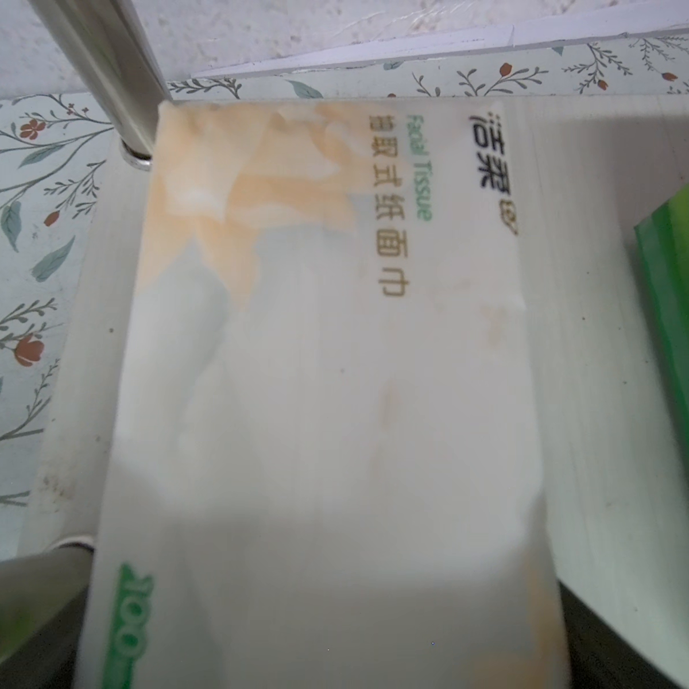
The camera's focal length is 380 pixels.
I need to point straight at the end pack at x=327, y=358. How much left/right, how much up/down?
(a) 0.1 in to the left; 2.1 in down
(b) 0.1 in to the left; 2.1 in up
b
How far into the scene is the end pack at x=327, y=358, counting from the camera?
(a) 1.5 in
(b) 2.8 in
b
